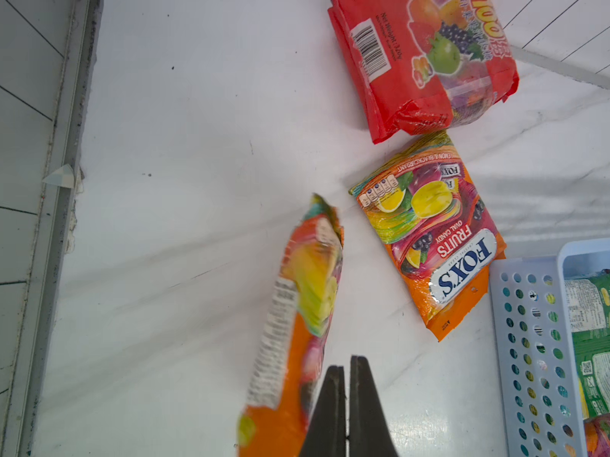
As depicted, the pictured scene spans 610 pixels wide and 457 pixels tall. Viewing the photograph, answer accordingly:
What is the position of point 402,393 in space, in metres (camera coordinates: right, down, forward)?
(0.097, 0.152, 0.243)

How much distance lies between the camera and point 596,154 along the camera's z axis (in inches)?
12.74

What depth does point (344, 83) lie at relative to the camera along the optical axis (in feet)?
0.86

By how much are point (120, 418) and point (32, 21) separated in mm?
287

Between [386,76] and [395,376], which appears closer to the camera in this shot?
[386,76]

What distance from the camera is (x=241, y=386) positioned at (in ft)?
0.73

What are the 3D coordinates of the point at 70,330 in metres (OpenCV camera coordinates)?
(-0.171, 0.070, 0.208)

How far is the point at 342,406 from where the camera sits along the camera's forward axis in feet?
0.25

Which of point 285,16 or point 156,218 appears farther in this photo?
point 285,16

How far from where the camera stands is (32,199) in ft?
0.71

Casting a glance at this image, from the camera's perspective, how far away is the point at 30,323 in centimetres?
21.2

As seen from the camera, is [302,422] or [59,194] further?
[59,194]

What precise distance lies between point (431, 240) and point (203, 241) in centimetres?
20.7

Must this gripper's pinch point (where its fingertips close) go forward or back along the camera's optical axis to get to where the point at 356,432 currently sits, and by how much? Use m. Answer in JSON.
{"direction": "back", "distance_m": 0.040}

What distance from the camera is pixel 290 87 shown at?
9.93 inches

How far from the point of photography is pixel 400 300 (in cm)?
25.1

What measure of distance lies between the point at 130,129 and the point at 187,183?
59 mm

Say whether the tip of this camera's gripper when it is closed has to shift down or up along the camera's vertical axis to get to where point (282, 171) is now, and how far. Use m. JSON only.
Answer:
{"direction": "up", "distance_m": 0.100}

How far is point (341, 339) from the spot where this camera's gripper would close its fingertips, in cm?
15.2

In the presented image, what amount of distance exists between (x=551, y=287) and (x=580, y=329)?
9.2 cm

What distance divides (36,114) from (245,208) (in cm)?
16.8

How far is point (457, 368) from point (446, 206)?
0.530ft

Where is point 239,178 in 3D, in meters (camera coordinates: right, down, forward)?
(-0.057, -0.042, 0.236)

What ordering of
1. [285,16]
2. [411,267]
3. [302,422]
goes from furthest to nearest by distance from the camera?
[285,16] > [411,267] > [302,422]

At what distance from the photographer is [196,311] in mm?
221

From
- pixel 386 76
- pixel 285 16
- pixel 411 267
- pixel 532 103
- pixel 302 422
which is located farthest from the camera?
pixel 532 103

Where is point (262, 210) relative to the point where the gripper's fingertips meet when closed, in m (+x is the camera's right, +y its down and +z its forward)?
(-0.047, -0.066, 0.142)
